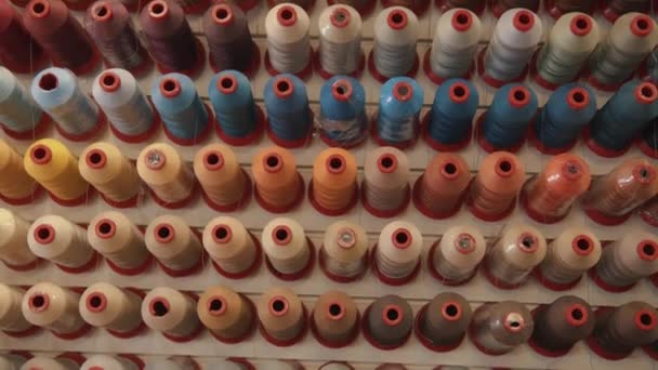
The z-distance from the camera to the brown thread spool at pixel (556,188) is 1489 mm.
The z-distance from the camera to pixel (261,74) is 1644 mm.
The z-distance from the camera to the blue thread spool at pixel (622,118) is 1521 mm.
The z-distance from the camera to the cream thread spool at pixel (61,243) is 1510 mm.
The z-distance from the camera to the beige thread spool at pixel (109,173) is 1513 mm.
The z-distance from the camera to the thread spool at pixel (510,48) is 1536 mm.
